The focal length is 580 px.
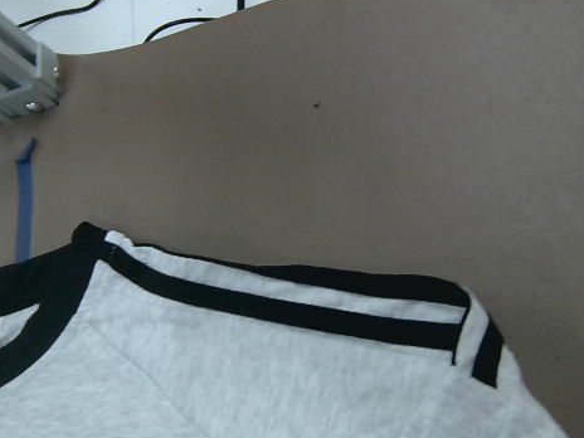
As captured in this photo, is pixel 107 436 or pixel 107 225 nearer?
pixel 107 436

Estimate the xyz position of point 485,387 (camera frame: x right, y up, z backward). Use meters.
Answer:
(0.074, -0.064, -0.217)

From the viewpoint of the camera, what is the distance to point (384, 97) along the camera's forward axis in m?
0.295

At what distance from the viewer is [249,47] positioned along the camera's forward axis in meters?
0.335

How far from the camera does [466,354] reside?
0.221 m

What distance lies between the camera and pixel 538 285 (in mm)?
237

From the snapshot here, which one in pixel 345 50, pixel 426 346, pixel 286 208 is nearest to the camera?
pixel 426 346

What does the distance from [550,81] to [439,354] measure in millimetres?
141

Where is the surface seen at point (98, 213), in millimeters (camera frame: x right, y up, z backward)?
(-106, 3, -328)

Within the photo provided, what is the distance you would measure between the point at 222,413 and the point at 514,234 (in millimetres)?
152

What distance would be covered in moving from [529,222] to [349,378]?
103 mm

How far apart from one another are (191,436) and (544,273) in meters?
0.170

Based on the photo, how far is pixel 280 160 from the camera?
0.302 m

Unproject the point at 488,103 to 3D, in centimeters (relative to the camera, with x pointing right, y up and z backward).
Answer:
(9.4, 5.5, -27.5)

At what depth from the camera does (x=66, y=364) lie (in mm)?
298

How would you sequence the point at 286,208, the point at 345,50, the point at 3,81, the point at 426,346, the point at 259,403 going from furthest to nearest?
1. the point at 3,81
2. the point at 345,50
3. the point at 286,208
4. the point at 259,403
5. the point at 426,346

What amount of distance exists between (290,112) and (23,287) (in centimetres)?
17.2

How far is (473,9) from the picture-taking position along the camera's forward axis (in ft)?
0.971

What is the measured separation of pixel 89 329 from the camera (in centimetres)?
30.1

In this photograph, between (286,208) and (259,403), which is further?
(286,208)

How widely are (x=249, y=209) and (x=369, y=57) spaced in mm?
102

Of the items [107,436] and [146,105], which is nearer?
[107,436]

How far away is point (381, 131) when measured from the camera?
28.8 cm
